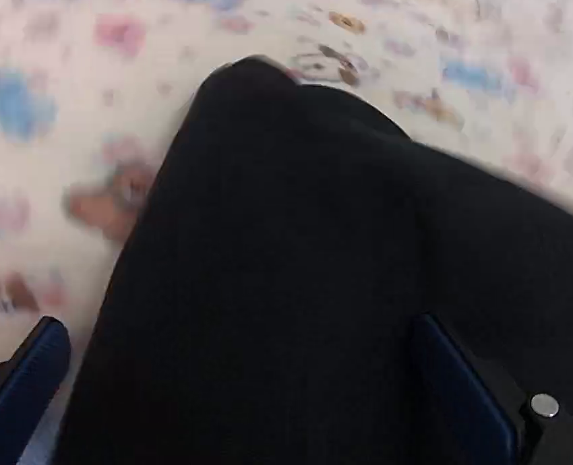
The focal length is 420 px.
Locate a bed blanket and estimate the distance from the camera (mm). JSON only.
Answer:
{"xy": [7, 34], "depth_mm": 147}

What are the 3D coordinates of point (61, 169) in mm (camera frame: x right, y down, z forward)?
(-77, -21, 126)

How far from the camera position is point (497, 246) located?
0.14 meters

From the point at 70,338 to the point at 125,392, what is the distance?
0.070 feet

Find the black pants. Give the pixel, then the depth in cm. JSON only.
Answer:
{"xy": [277, 304], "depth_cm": 12.0}

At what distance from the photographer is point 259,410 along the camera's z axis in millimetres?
104

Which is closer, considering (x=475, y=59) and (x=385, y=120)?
(x=385, y=120)

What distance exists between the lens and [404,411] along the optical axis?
10.5cm

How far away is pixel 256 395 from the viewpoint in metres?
0.11

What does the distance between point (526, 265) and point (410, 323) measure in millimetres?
55

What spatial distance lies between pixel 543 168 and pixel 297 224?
0.16 m

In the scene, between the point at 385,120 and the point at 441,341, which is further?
the point at 385,120

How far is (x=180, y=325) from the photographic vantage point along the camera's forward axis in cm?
11.5

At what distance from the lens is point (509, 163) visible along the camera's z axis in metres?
0.19

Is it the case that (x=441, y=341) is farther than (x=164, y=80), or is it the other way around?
(x=164, y=80)

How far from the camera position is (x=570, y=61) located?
0.29 metres

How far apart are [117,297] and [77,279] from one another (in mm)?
13

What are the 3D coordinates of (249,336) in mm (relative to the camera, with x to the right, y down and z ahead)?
(-10, 29, 115)

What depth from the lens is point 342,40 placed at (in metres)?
0.20
